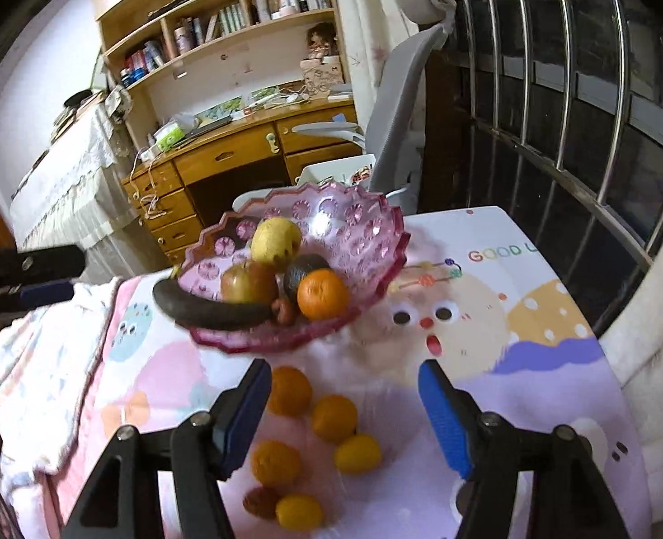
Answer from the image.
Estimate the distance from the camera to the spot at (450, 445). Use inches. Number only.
2.6

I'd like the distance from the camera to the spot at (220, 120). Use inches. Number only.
50.4

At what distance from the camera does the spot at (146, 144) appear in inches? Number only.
48.2

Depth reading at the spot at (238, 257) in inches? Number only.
14.7

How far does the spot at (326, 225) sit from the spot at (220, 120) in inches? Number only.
52.2

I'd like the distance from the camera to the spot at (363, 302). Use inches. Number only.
8.7

